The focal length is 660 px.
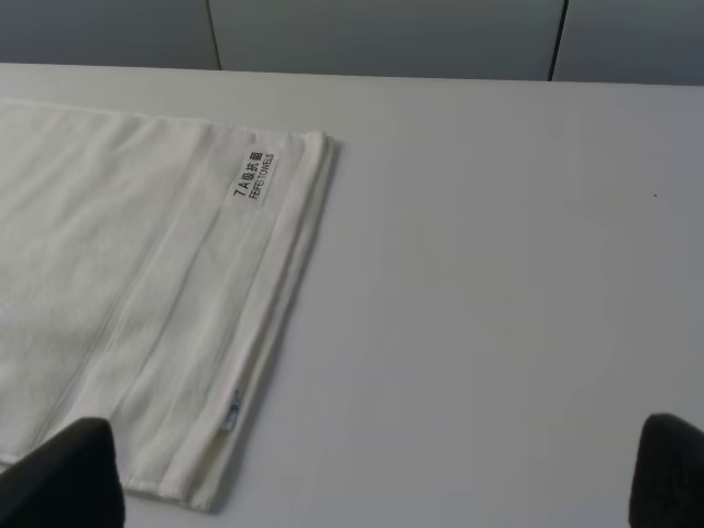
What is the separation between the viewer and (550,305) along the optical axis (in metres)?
0.456

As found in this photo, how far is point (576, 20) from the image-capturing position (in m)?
0.680

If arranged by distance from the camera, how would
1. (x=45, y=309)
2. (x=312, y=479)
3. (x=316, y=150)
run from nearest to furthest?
(x=312, y=479) < (x=45, y=309) < (x=316, y=150)

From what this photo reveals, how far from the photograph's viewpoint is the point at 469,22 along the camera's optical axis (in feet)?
2.320

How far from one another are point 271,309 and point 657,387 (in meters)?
0.252

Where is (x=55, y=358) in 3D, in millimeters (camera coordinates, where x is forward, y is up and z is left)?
(434, -57, 191)

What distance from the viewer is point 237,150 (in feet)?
1.866

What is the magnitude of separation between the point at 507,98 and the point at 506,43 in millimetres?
139

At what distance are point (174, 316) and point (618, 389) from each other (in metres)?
0.292

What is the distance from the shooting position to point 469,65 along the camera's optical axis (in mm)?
743

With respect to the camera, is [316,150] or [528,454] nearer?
[528,454]

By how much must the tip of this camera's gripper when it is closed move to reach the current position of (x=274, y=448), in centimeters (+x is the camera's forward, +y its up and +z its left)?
(27.4, -7.5, 4.9)

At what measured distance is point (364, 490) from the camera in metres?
0.376

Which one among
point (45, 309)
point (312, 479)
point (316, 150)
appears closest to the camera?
point (312, 479)

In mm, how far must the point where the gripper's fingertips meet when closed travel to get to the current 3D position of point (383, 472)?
276

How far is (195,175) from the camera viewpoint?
549mm

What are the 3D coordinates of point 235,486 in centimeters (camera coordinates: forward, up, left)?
(37.9, -12.4, 6.5)

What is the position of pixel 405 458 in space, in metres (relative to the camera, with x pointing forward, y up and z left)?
(0.387, -0.110, -0.032)

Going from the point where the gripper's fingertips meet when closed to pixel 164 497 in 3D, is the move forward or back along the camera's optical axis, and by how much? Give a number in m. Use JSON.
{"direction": "forward", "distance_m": 0.254}

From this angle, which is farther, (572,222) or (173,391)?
(572,222)

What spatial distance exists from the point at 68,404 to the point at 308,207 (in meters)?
0.221

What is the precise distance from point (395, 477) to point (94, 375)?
20.1cm

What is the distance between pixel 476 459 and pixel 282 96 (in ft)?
1.255

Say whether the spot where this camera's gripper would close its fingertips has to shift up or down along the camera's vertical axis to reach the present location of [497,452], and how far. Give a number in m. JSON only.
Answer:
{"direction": "down", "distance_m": 0.076}

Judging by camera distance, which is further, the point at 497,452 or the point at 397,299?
the point at 397,299

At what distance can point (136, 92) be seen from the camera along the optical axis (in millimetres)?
622

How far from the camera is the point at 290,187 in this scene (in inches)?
21.11
